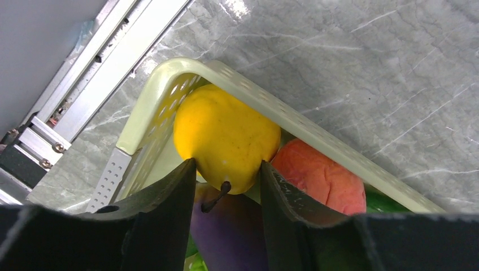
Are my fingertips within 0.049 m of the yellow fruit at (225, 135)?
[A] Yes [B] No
A
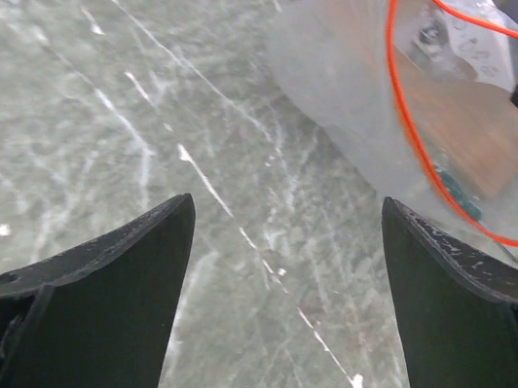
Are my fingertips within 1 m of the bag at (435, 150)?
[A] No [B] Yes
B
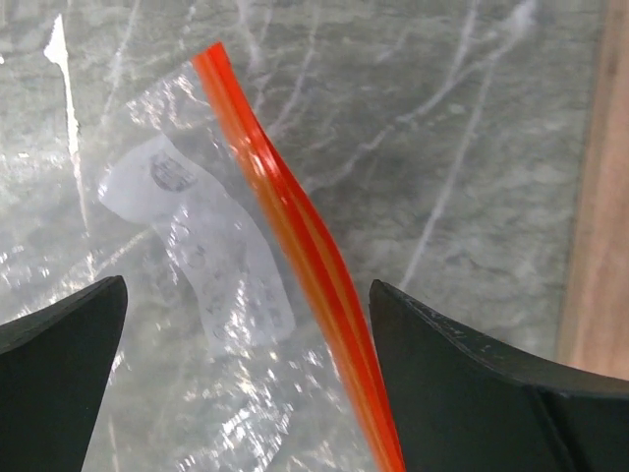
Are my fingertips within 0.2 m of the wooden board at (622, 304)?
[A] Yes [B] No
B
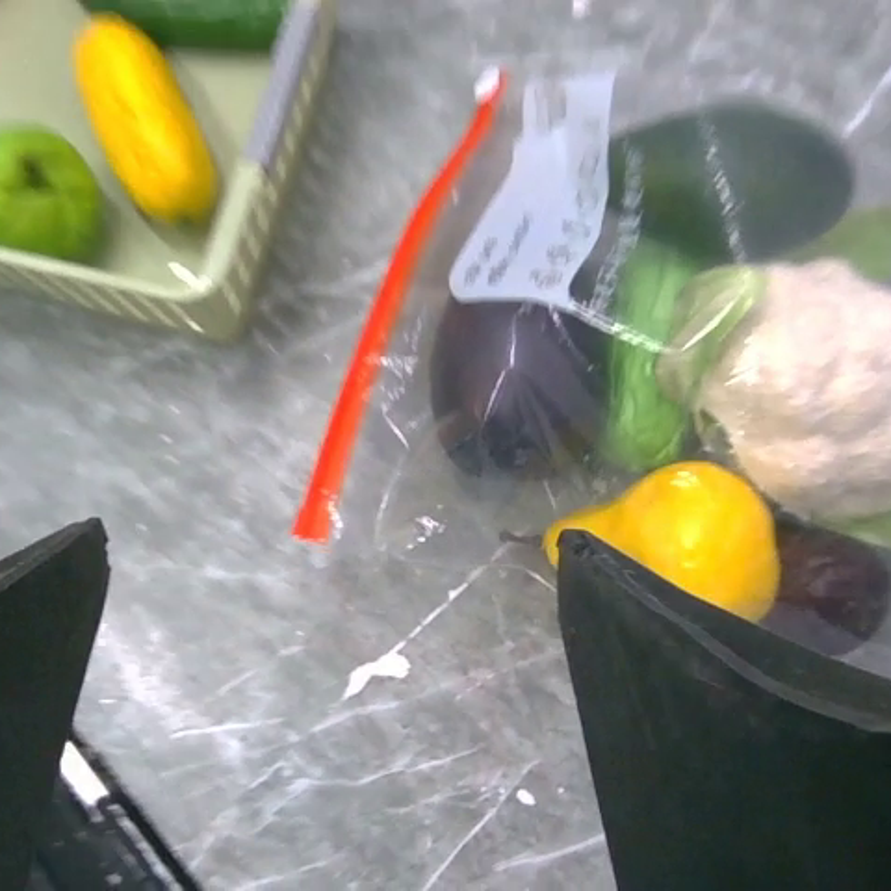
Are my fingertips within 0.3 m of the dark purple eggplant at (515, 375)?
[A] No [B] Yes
B
